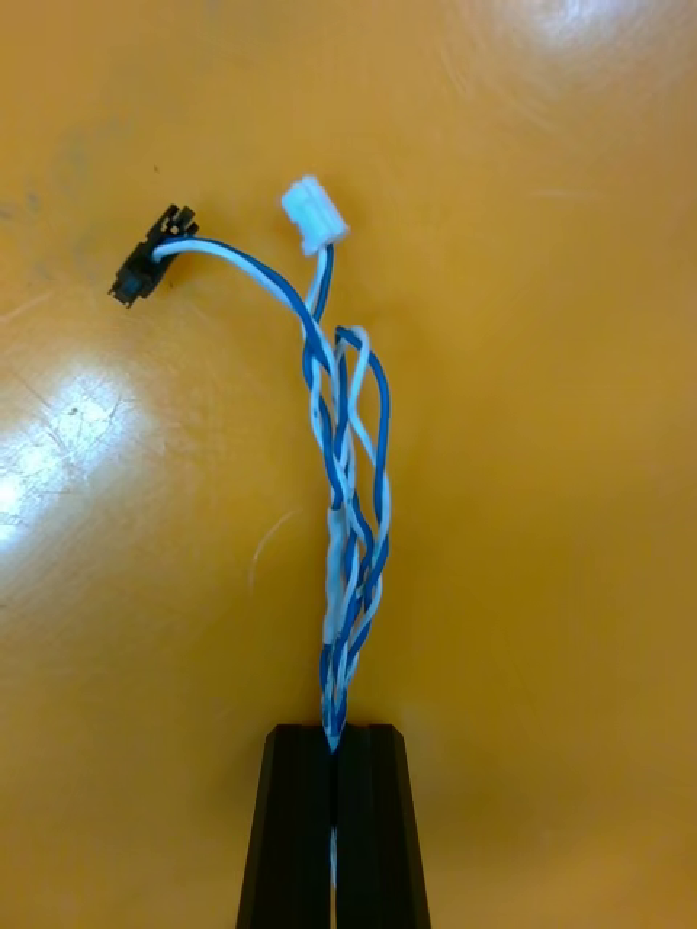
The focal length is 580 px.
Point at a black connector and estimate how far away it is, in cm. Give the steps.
Pixel: (138, 272)
Edges: (120, 300), (188, 209)
Size in the image = sqrt((188 - 120)**2 + (300 - 209)**2) = 114 px
Actual size ~ 1.4 cm
Depth = focal length * actual size / size in the image = 580 * 1.4 / 114 = 7.1 cm
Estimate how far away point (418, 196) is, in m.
0.077
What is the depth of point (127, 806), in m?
0.108
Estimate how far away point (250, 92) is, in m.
0.074
